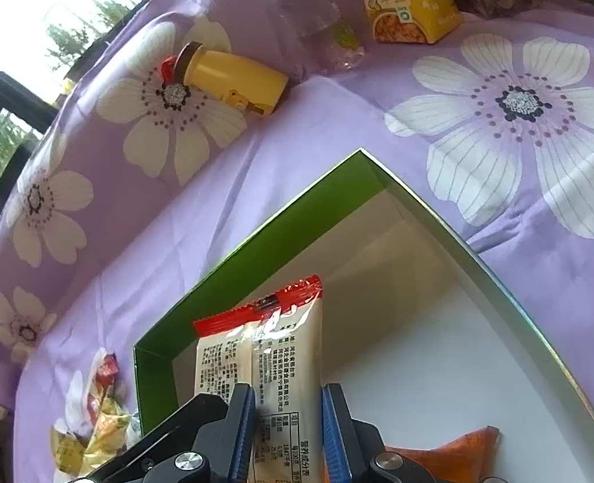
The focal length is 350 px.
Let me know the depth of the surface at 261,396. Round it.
About 0.12 metres.

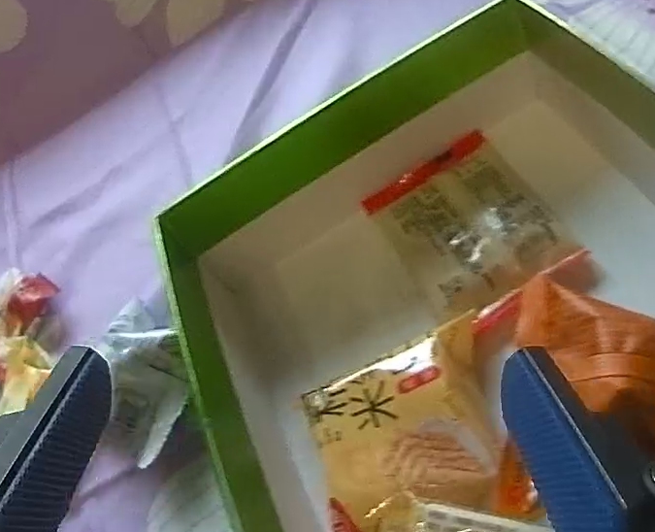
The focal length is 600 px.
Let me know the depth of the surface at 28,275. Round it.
About 0.40 metres.

